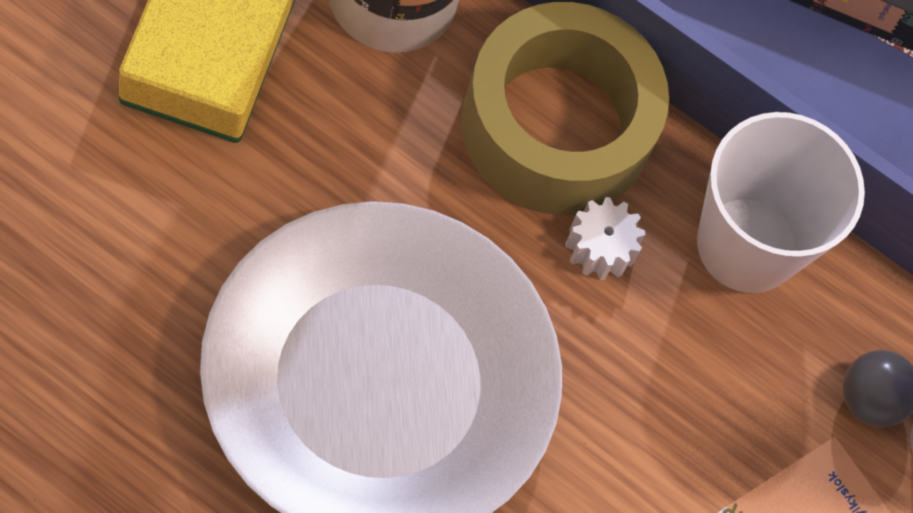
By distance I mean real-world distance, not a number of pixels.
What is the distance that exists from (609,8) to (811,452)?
274 mm

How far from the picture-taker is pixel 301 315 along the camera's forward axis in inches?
51.07

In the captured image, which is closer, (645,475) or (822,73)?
(645,475)

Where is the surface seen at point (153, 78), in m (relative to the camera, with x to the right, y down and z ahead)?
(-0.166, -0.097, 1.299)

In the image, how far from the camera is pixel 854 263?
4.460 ft

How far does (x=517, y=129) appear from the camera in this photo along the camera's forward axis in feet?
4.294

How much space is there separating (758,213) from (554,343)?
0.155m

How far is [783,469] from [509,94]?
26.7cm

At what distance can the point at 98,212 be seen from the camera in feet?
4.293

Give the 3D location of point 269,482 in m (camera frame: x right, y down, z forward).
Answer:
(-0.098, 0.119, 1.244)

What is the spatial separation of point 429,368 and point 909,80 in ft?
1.136

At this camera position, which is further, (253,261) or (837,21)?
(837,21)

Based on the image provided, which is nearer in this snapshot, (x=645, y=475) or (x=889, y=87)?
(x=645, y=475)

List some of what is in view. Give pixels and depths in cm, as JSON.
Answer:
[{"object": "cup", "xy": [777, 200], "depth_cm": 135.4}]

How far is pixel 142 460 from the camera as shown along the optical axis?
1.259 meters

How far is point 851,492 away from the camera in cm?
130.6

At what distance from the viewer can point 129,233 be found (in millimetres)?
1306

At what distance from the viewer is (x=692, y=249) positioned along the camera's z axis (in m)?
1.349
